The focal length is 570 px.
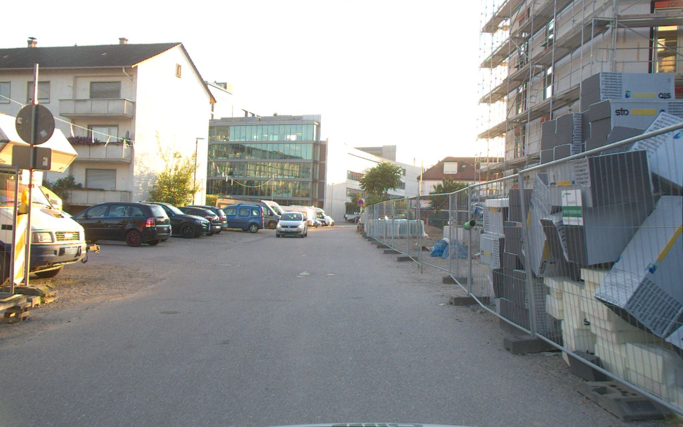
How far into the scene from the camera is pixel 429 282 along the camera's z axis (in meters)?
12.9

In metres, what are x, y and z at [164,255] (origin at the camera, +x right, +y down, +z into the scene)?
(-6.07, 1.44, 19.08)

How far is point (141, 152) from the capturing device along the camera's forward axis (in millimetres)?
37889

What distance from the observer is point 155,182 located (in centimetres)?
3956

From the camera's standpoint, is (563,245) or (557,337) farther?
(557,337)

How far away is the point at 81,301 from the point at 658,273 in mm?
8318

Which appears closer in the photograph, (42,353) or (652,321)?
(652,321)

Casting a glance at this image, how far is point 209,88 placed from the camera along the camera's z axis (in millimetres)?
46081

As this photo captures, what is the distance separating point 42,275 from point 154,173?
29159mm

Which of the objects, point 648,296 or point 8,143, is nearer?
point 648,296

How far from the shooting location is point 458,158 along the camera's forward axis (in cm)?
7493

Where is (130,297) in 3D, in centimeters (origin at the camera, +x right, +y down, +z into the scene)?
(-378, 146, 1003)

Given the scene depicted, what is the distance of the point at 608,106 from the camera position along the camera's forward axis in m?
6.97

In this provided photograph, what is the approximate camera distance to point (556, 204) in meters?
5.79

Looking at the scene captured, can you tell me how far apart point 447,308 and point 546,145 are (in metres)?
2.93

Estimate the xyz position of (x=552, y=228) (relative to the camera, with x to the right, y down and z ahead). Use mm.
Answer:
(2112, 181, 5892)

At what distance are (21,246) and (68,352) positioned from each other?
11.2 ft

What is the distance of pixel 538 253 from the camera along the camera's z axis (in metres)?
6.44

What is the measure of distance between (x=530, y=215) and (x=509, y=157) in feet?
86.5

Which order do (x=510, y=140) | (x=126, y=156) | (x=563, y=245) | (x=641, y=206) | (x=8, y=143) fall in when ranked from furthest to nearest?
1. (x=126, y=156)
2. (x=510, y=140)
3. (x=8, y=143)
4. (x=563, y=245)
5. (x=641, y=206)

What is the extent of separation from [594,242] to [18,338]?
6357 mm

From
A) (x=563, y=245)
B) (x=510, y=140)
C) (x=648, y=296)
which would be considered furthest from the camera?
(x=510, y=140)

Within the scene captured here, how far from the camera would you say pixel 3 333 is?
683 centimetres
